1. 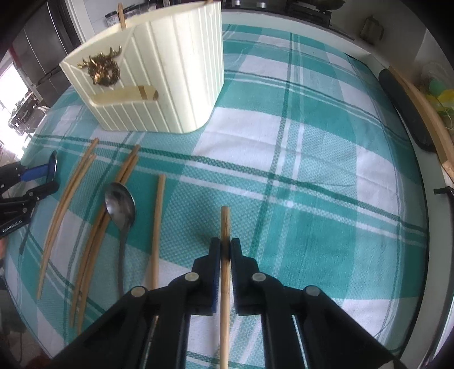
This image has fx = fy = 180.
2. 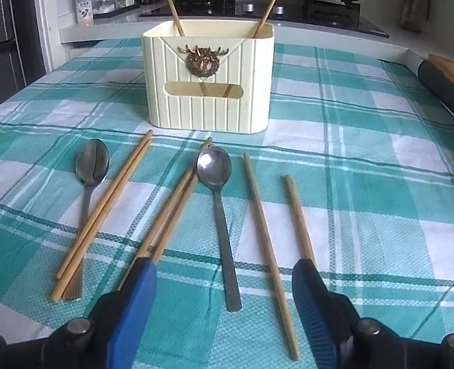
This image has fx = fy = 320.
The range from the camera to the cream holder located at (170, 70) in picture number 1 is 10.3 cm.
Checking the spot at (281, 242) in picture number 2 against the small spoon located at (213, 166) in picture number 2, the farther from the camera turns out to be the small spoon located at (213, 166) in picture number 2.
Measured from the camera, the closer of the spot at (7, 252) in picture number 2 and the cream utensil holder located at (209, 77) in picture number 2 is the spot at (7, 252) in picture number 2.
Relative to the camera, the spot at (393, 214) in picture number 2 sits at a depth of 29.1 cm.
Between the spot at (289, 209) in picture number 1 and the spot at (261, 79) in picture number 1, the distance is 19.5 cm.
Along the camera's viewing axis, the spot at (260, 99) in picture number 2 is 38.0 cm out.
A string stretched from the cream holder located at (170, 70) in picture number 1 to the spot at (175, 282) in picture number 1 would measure 14.0 cm.
